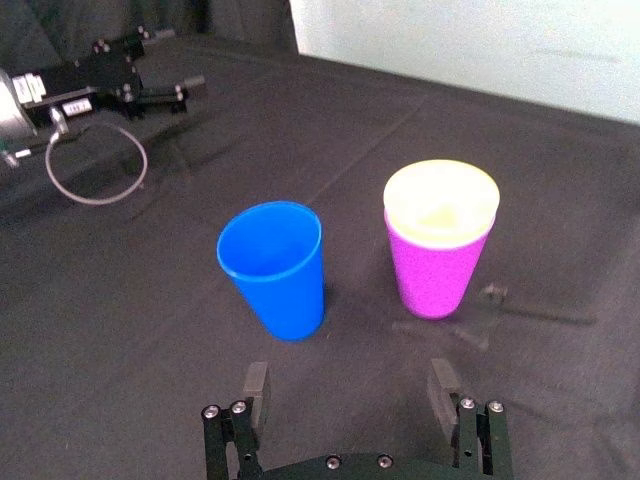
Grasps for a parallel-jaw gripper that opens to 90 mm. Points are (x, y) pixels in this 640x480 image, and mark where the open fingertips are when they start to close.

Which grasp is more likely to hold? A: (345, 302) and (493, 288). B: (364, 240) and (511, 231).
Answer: B

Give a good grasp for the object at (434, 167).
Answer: [[368, 225], [508, 237]]

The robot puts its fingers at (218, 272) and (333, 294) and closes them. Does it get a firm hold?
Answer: Yes

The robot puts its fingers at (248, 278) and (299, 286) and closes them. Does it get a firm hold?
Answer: No

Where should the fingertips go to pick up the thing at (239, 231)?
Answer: [[215, 292], [341, 249]]

